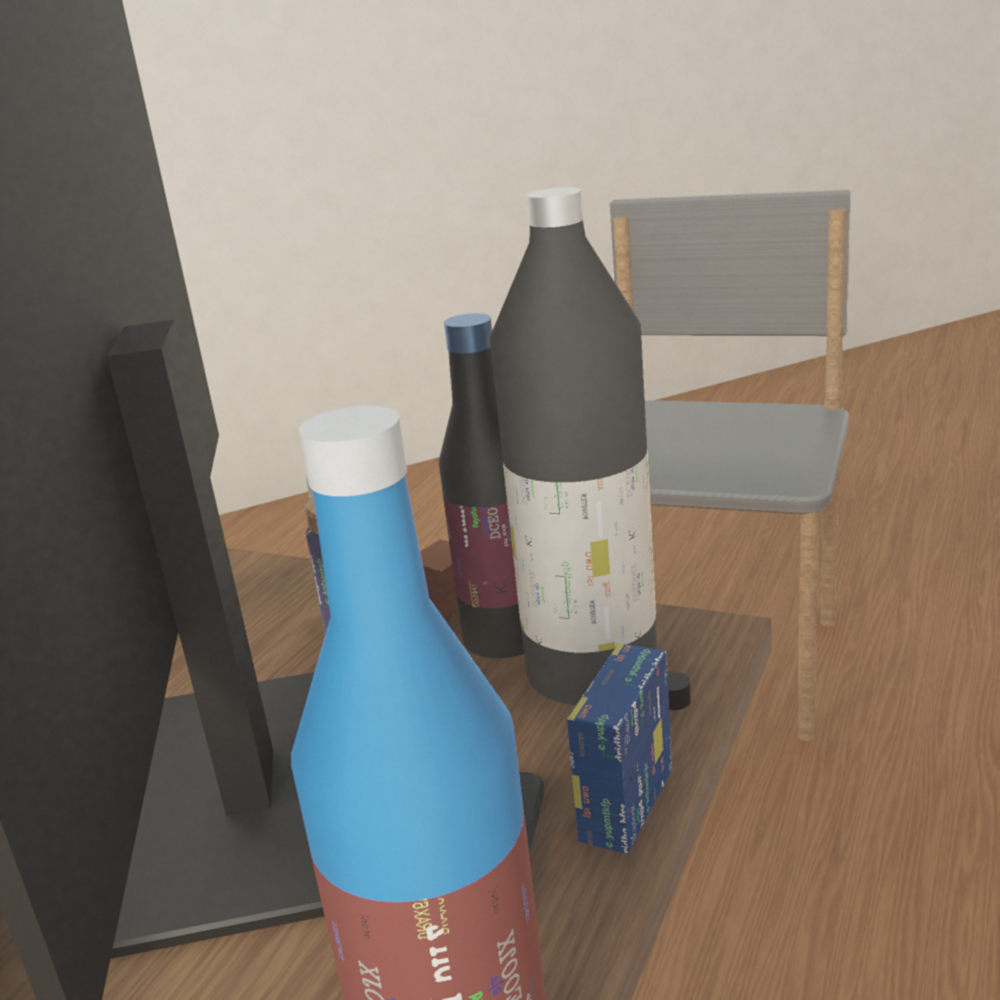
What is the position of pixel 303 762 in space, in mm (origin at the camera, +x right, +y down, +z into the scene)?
(-64, 85, 357)

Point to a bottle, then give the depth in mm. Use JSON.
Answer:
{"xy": [405, 753], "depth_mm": 341}

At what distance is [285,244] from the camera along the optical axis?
284.9cm

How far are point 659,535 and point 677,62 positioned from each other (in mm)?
1424

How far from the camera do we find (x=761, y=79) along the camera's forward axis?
326.5 centimetres

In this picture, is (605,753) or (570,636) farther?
(570,636)

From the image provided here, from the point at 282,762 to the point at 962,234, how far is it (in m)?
3.740

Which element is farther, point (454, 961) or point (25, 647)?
point (454, 961)

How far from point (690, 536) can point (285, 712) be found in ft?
6.565

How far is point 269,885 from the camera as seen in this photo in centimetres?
56.6

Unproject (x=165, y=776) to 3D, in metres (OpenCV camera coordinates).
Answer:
(-0.200, 0.165, 0.659)

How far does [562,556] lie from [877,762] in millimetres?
1360

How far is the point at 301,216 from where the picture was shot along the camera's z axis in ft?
9.323

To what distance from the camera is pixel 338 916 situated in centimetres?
37.3

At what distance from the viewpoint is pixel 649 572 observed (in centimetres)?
68.5

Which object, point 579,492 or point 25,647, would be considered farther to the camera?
point 579,492

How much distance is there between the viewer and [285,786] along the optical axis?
0.639 m

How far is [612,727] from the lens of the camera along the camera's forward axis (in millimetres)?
542
